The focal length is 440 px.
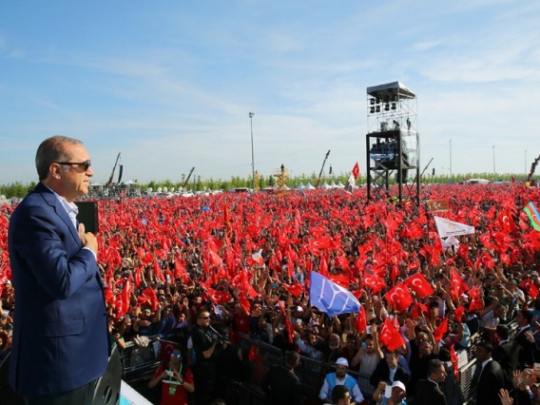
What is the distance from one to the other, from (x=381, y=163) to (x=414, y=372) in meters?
27.8

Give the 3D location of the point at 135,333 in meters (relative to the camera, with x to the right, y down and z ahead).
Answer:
(-2.34, 2.28, 7.61)

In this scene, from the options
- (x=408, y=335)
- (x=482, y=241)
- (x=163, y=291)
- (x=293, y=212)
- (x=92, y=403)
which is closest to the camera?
(x=92, y=403)

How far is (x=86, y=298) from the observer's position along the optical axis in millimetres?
1770

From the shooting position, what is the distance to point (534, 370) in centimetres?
461

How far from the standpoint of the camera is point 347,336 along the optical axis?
22.0ft

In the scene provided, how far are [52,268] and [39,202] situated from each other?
29cm

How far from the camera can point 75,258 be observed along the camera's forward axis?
1724 mm

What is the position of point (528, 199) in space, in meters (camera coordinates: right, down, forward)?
(15.53, -0.20, 26.71)

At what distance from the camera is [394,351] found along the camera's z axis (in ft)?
18.9

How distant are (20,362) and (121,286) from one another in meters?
9.19

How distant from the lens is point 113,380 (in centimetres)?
208

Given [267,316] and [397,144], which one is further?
[397,144]

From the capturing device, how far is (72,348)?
1.71 m

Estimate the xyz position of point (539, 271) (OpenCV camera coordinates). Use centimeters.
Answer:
(602, 154, 992)

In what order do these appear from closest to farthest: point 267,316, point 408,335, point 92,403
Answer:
point 92,403 < point 408,335 < point 267,316

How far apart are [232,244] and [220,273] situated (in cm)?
509

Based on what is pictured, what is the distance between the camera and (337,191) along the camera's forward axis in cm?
5253

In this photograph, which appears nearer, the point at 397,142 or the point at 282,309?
the point at 282,309

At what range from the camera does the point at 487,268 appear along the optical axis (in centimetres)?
1037

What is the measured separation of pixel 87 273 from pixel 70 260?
0.08m

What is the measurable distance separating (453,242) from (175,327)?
8950mm
